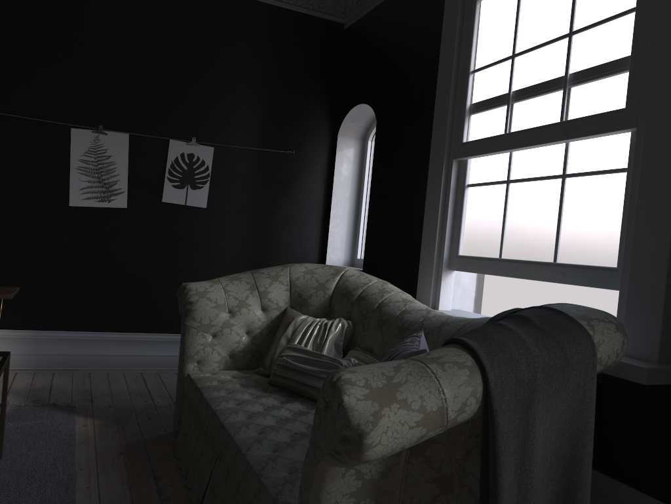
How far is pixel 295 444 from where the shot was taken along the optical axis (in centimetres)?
233

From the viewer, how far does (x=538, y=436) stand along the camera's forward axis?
1.51 meters

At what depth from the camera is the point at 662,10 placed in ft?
7.99

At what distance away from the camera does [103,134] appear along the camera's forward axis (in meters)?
5.04

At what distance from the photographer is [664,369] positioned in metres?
2.25

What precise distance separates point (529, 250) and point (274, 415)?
1.64 metres

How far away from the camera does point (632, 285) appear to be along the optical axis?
2469mm

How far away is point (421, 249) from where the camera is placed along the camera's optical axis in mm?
4007

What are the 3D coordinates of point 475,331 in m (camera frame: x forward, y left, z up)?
(1.65, -0.40, -0.19)

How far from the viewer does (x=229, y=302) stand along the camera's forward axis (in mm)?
3706

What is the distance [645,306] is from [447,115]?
6.28 feet

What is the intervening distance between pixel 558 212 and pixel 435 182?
3.45 feet

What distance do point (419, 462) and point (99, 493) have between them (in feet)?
5.99

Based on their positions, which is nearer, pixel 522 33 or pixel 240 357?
pixel 522 33

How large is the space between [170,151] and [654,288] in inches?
164

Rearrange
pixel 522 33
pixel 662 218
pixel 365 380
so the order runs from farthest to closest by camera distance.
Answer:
pixel 522 33, pixel 662 218, pixel 365 380

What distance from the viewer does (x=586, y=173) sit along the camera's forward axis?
287 cm

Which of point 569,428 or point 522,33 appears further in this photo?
point 522,33

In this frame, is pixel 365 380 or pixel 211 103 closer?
pixel 365 380

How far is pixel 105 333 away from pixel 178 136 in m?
1.88

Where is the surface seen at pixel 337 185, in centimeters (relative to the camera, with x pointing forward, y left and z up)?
(586, -2, 79)

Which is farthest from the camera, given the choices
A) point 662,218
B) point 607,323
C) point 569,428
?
point 662,218

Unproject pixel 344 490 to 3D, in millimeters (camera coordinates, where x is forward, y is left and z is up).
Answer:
(1551, -24, -605)
